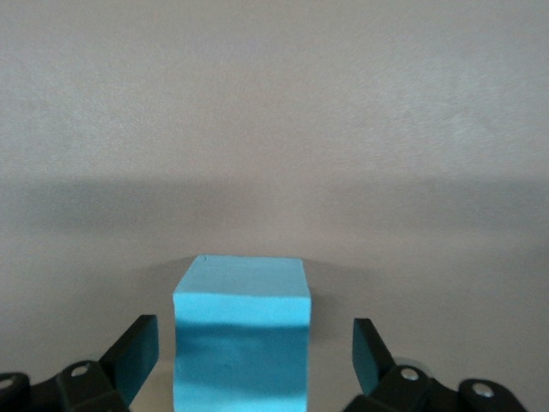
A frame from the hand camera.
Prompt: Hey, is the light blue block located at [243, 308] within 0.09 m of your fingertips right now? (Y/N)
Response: Y

